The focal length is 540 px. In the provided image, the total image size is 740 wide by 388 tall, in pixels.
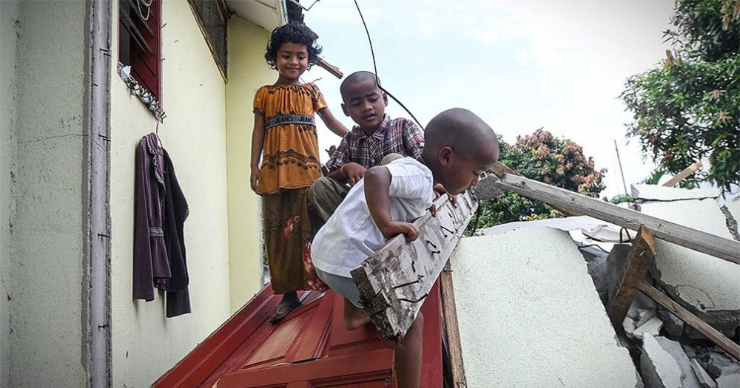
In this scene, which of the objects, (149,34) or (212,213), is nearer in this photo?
(149,34)

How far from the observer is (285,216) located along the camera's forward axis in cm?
309

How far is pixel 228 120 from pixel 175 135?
7.25 ft

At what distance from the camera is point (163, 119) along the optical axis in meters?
3.58

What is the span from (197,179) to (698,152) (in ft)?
23.2

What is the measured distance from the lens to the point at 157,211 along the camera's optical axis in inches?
117

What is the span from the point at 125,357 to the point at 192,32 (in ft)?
9.75

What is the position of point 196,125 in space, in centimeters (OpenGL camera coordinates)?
(-148, 59, -460)

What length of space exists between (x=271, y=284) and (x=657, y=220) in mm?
2566

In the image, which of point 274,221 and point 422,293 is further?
point 274,221

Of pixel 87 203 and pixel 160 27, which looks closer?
pixel 87 203

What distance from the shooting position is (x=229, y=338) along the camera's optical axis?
2.69m

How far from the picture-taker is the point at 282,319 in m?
2.91

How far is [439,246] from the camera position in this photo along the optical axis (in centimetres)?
205

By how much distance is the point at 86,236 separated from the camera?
217cm

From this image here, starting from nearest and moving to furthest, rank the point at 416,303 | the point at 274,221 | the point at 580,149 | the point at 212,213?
the point at 416,303, the point at 274,221, the point at 212,213, the point at 580,149

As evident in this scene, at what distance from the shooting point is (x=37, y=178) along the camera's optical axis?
2.18 metres

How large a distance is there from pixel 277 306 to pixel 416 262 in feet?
5.15

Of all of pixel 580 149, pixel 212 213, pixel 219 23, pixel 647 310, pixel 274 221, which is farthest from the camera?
pixel 580 149

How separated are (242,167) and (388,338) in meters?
4.97

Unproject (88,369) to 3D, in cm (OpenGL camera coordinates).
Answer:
(-110, -69, -211)

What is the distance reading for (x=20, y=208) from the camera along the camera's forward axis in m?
2.15

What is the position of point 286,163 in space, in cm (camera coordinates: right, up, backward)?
(-47, 17, -301)
